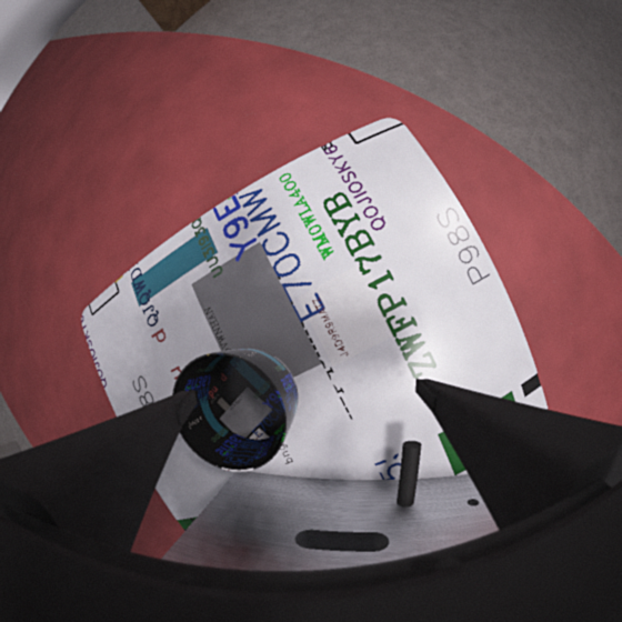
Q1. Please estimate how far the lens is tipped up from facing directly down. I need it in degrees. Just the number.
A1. 9

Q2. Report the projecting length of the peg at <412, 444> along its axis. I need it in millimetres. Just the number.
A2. 43

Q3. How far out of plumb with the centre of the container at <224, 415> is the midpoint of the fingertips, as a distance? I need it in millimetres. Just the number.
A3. 59

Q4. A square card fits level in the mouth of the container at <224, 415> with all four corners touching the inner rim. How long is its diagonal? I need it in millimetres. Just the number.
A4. 71

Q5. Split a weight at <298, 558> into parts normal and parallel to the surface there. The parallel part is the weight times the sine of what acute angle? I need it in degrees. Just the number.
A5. 90

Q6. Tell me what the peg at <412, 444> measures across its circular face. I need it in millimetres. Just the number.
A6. 12

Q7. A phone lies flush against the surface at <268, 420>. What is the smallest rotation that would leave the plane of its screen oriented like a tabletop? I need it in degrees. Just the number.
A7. 0

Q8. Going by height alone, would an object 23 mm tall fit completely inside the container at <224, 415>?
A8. Yes

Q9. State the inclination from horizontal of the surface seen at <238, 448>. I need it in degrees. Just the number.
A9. 86

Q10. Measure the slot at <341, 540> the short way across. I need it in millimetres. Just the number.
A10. 17

